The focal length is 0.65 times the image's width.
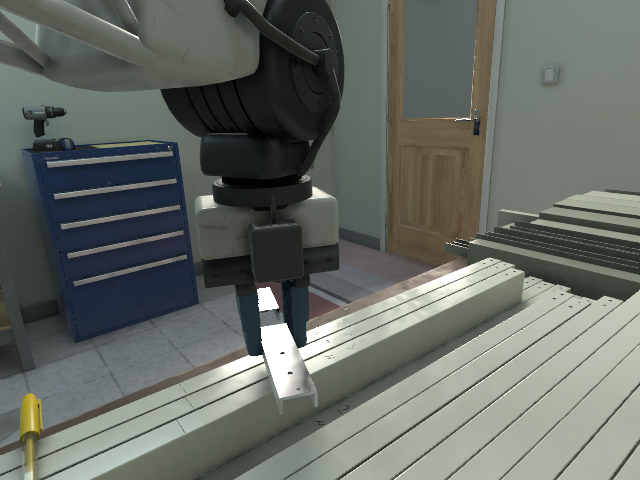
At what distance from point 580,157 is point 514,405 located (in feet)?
7.492

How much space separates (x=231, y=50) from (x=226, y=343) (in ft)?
6.817

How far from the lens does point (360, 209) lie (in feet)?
11.570

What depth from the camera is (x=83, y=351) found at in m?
2.113

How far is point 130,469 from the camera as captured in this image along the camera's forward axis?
26.7cm

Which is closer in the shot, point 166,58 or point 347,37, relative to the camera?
point 166,58

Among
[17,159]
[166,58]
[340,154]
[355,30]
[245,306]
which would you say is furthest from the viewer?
[340,154]

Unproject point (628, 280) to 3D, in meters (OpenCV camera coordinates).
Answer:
(0.401, 0.053, 0.548)

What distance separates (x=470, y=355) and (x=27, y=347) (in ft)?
7.186

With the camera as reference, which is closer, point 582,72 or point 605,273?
point 605,273

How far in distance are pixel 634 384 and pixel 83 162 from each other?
2.226m

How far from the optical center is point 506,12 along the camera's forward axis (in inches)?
90.47

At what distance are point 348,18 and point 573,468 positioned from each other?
11.302 feet

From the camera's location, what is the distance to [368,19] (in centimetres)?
303.8

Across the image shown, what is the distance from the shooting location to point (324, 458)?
26.3 cm

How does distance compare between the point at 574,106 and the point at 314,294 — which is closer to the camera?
the point at 574,106

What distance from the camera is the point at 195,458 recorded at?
295mm

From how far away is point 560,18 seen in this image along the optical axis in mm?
2106

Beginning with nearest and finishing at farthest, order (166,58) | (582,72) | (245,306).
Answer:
(166,58) < (245,306) < (582,72)

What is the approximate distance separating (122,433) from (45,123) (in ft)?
8.330

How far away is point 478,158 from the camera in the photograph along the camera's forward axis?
2609mm

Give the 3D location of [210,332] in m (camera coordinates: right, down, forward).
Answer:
(-0.584, 0.493, 2.251)

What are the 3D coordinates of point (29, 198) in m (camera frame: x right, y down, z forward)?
(-1.595, -0.228, 2.319)
